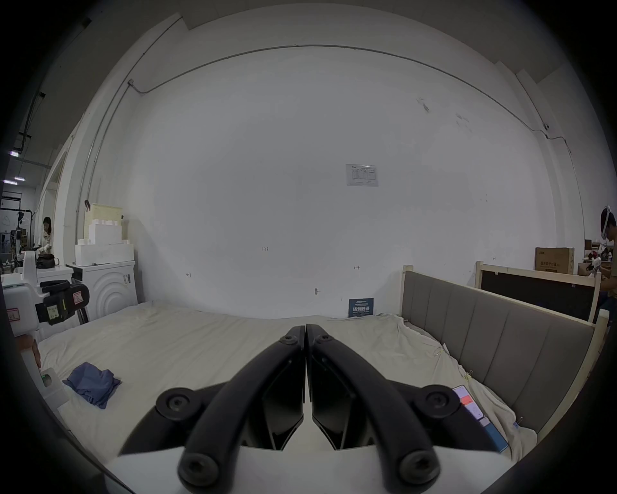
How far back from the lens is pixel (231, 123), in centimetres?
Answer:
The camera is 120.0 cm from pixel (231, 123).
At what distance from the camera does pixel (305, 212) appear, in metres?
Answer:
Its depth is about 1.196 m.
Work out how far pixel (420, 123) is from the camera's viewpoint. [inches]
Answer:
Pixel (420, 123) sits about 45.4 in away.
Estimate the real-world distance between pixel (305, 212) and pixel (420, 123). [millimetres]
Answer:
1304 mm
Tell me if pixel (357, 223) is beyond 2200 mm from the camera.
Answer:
No
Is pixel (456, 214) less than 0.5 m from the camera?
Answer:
No
